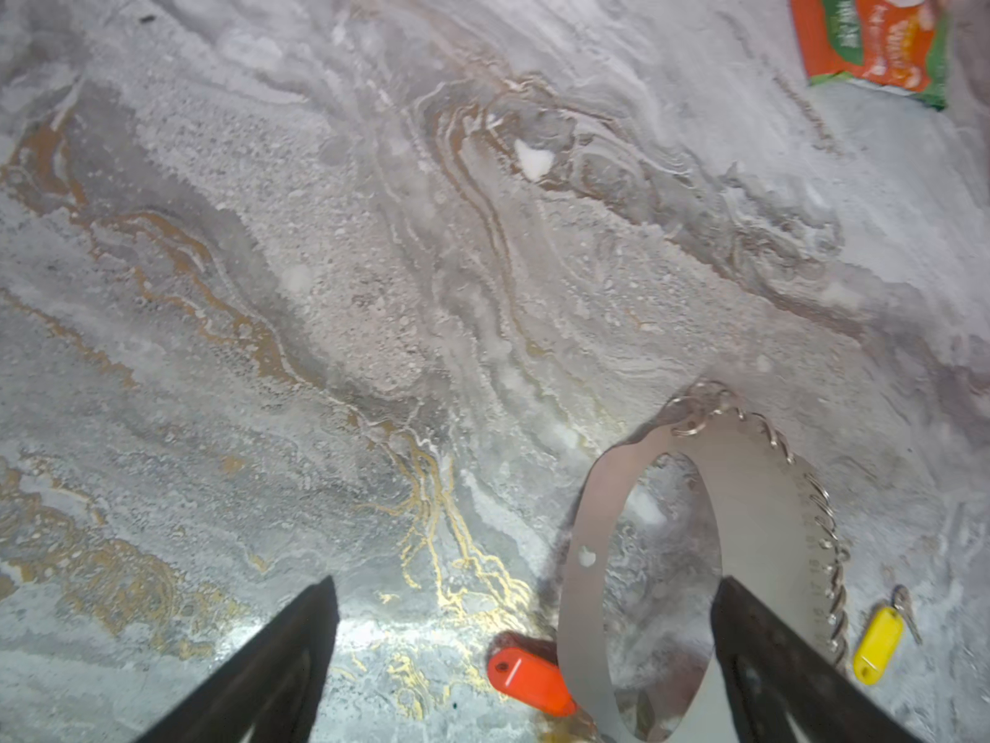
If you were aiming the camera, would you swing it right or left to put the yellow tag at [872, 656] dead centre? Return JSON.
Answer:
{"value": "right"}
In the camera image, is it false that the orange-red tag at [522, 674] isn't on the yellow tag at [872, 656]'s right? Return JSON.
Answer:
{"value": "no"}
